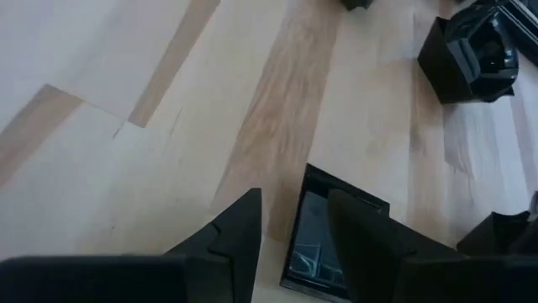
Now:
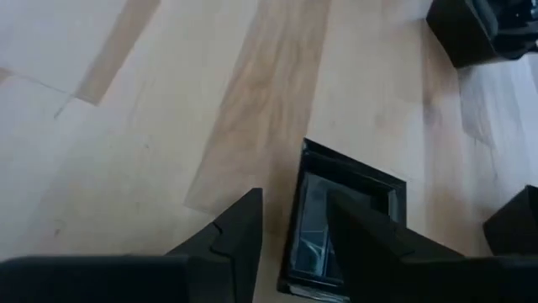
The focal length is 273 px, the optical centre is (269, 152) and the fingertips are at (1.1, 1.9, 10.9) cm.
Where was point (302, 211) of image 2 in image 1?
[302, 224]
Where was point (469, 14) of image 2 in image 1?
[452, 60]
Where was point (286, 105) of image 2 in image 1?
[292, 134]
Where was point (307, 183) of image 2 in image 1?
[307, 200]
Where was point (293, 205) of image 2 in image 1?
[295, 219]
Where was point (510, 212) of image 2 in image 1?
[479, 234]
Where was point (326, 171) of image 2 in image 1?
[324, 191]
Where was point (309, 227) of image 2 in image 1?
[306, 240]
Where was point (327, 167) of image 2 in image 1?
[324, 187]
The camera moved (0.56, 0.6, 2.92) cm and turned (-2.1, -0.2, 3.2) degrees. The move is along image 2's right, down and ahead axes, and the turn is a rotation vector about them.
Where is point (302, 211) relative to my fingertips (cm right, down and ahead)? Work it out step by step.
Match in image 1: (302, 224)
Lens distortion: small
With the camera's turn undone = (302, 224) rotated by (2.1, 0.2, -3.2) degrees = (306, 211)
Shift in x = 306 − 302 = 4 px, too small to triangulate
Depth by eye ≈ 12.5 cm
Right of the camera = (x − centre x) × depth / focal length = (302 − 269) × 12.5 / 273 = 1.5 cm
Down from the camera = (y − centre y) × depth / focal length = (211 − 152) × 12.5 / 273 = 2.7 cm
From the fingertips = (right, down, depth) − fingertips = (1.5, 2.7, 12.5) − (1.1, 1.9, 10.9) = (0.4, 0.8, 1.6) cm
Between the fingers? maybe
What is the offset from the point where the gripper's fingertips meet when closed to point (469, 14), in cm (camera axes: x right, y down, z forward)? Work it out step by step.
Match in image 1: (452, 60)
Lens distortion: small
With the camera's turn undone = (452, 60) rotated by (2.1, 0.2, -3.2) degrees = (450, 38)
Shift in y = 38 − 14 = 24 px
Pixels from centre = 38 − 152 = -114 px
Depth = (focal length × move down − pixels from centre × move ahead) / shift = (273 × 0.6 − (-114) × 2.92) / 24 = (163.8 − (-332.88)) / 24 = 496.68 / 24 = 20.7 cm
Right of the camera ≈ 15.3 cm
Down from the camera ≈ -10.6 cm
From the fingertips = (right, down, depth) − fingertips = (15.3, -10.6, 20.7) − (1.1, 1.9, 10.9) = (14.2, -12.5, 9.8) cm
Between the fingers? no
